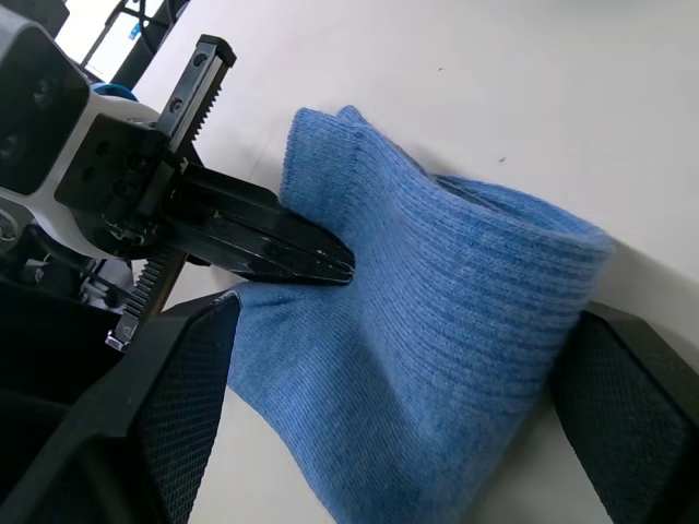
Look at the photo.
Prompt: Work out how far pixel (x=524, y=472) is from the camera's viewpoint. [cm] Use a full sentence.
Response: From where the picture was taken, pixel (x=524, y=472) is about 8.7cm away.

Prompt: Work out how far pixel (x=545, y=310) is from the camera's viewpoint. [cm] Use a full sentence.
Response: From where the picture was taken, pixel (x=545, y=310) is about 7.4cm away.

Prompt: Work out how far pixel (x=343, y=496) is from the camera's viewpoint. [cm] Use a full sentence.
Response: From where the picture was taken, pixel (x=343, y=496) is about 8.9cm away.

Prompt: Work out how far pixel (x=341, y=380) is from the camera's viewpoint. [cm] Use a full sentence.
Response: From where the picture was taken, pixel (x=341, y=380) is about 10.5cm away.

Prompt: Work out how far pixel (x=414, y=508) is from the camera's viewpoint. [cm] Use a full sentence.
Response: From where the picture was taken, pixel (x=414, y=508) is about 8.4cm away.

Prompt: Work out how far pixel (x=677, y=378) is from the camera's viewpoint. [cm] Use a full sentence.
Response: From where the picture was taken, pixel (x=677, y=378) is about 6.3cm away.

